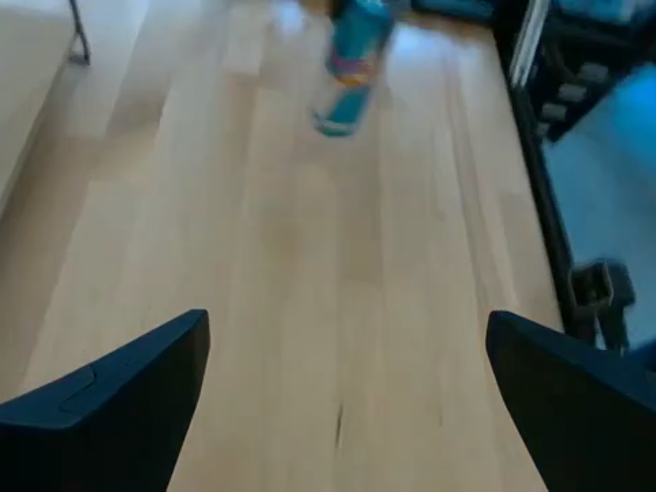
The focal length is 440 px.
(1) How far sideways must you move the gripper to be aligned with the can @ 376,22 (cm)?
Solution: right: 4.4 centimetres
(2) How much reach is still needed along the approach axis to get level with the can @ 376,22 (cm)?
Solution: around 28.9 centimetres
